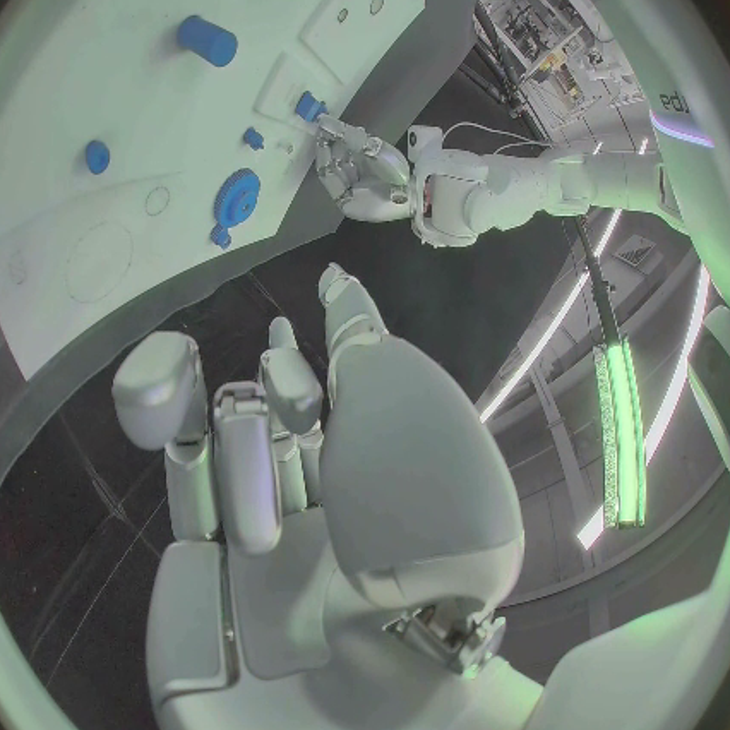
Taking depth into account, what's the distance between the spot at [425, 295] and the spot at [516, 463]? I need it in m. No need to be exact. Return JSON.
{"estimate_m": 2.31}

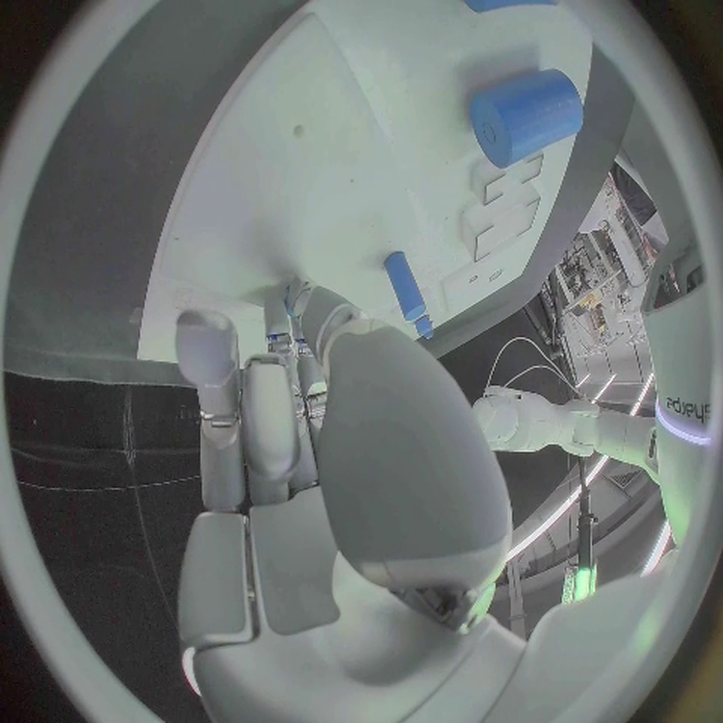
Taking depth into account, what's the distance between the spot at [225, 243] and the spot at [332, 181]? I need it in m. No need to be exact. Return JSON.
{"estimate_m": 0.06}

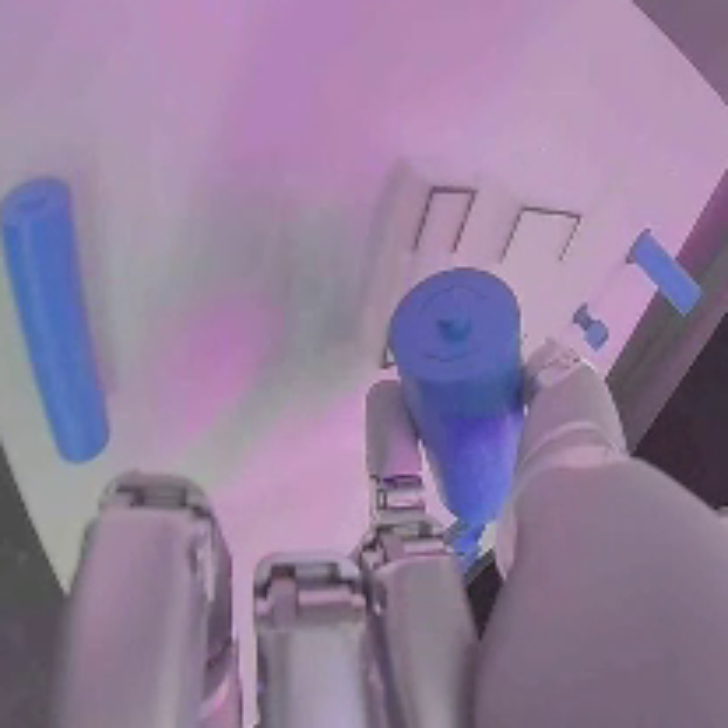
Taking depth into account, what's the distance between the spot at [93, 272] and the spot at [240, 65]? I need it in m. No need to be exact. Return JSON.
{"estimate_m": 0.05}

